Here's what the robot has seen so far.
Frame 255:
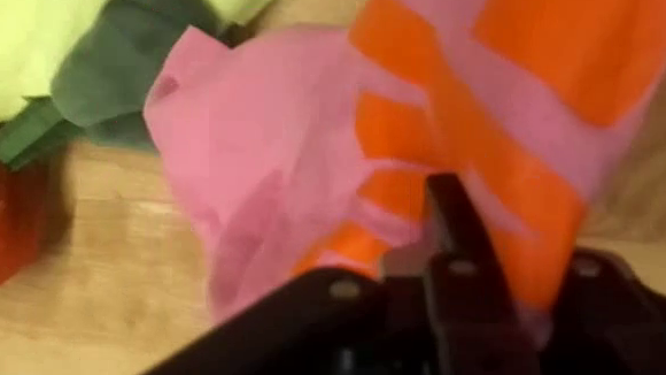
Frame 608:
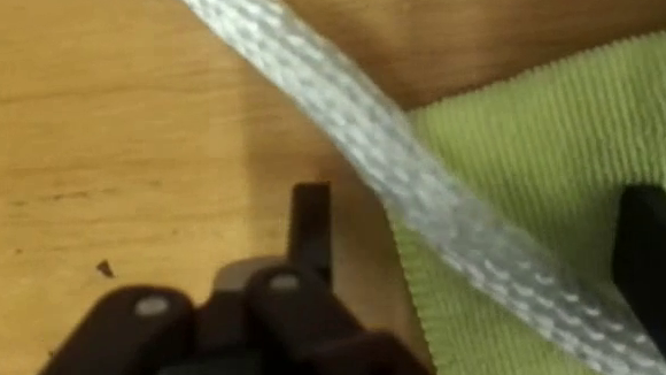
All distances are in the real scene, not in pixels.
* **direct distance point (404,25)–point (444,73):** 0.5 inches
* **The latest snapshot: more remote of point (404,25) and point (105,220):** point (105,220)
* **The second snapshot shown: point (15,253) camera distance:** 8.0 inches
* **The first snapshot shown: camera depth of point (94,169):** 16.5 inches
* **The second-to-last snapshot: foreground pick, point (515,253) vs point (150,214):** point (515,253)
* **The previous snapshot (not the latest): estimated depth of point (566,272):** 5.1 inches
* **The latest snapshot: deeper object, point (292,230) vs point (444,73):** point (444,73)
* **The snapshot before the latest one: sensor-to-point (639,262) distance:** 15.1 inches
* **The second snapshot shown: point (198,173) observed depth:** 7.4 inches
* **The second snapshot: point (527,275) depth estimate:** 6.6 inches
